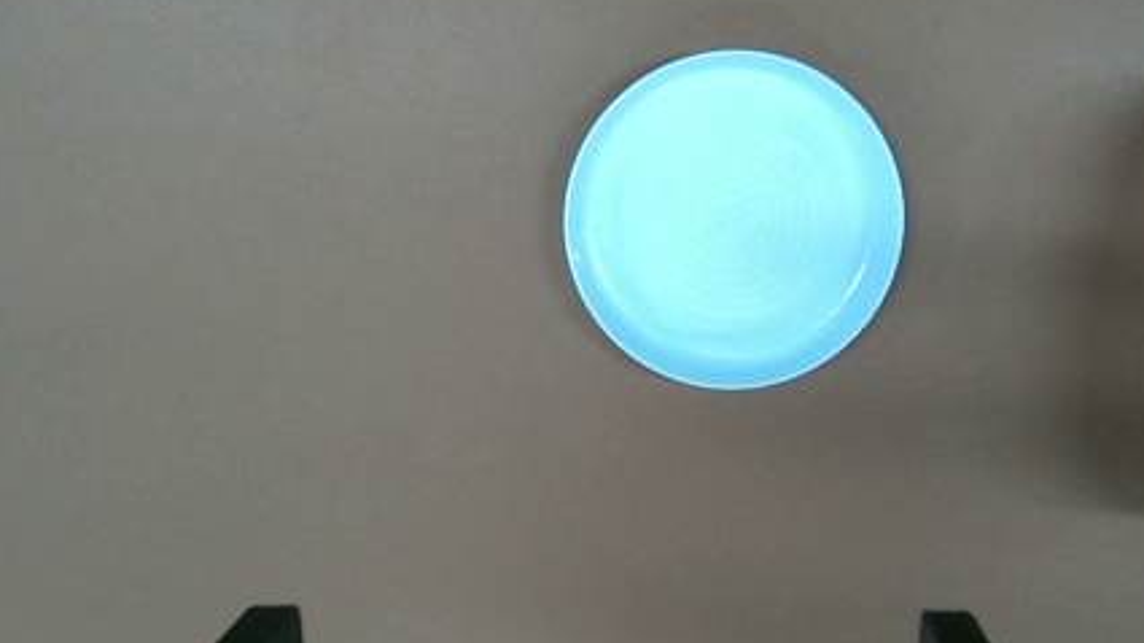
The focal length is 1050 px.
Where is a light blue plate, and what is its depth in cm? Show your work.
Location: (736, 211)
Edges: (734, 49), (734, 388)
Span in pixels = 388 - 49 = 339 px
Actual span ≈ 18.7 cm
Distance = focal length * actual span / span in pixels = 1050 * 18.7 / 339 = 57.9 cm
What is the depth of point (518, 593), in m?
0.62
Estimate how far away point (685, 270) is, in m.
0.59
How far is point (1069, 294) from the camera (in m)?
0.60
